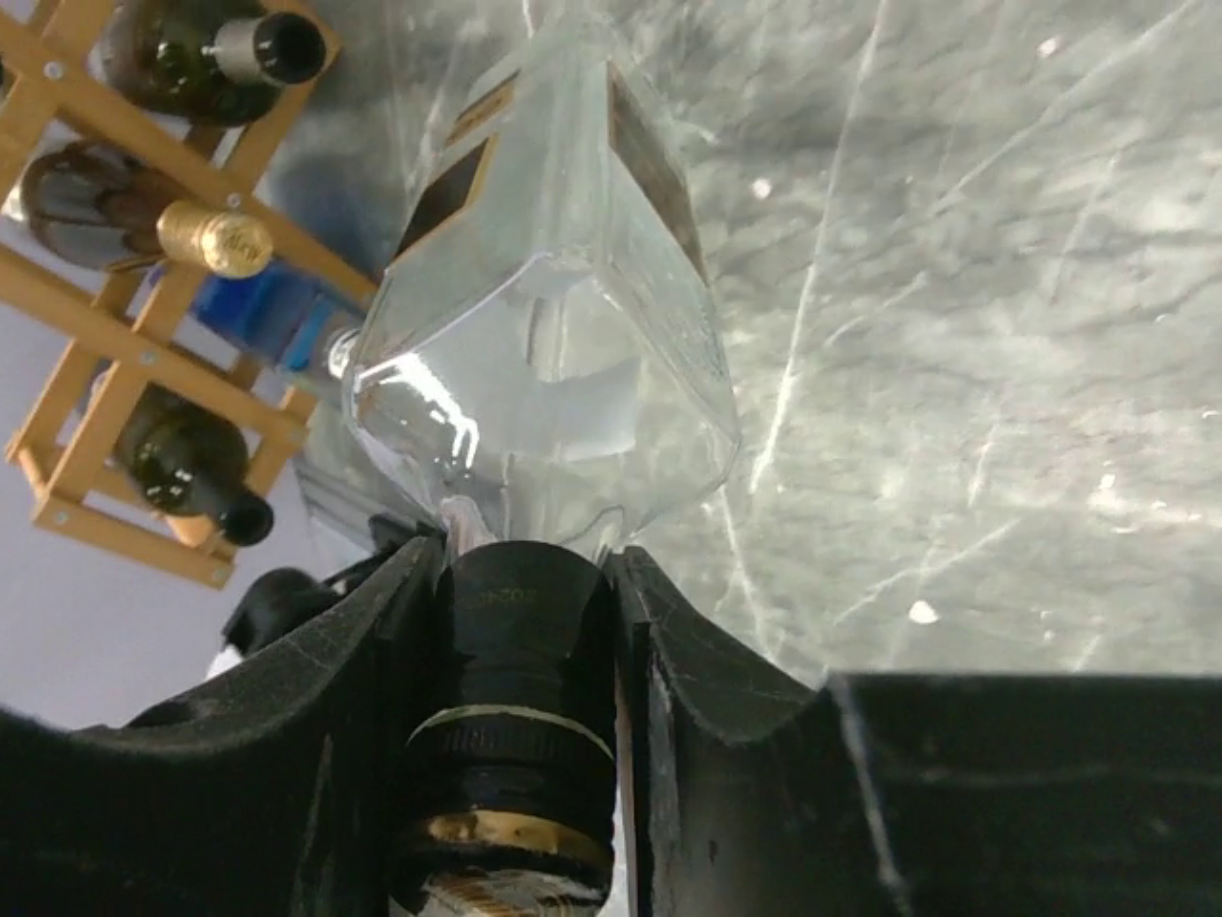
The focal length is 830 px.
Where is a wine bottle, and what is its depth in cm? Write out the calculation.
Position in the image: (109, 214)
Edge pixels: (118, 269), (166, 176)
Apparent size = sqrt((166 - 118)**2 + (269 - 176)**2) = 105 px
Physical size ~ 5.9 cm
Depth = focal length * physical size / apparent size = 830 * 5.9 / 105 = 46.6 cm
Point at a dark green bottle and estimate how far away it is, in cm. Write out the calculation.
Position in the image: (184, 447)
Edge pixels: (179, 515), (226, 421)
Apparent size = sqrt((226 - 179)**2 + (515 - 421)**2) = 105 px
Physical size ~ 6.3 cm
Depth = focal length * physical size / apparent size = 830 * 6.3 / 105 = 49.8 cm
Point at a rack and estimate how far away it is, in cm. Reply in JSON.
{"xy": [42, 46], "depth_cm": 40.0}
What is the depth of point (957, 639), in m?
0.285
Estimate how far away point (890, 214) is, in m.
0.252
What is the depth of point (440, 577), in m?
0.133
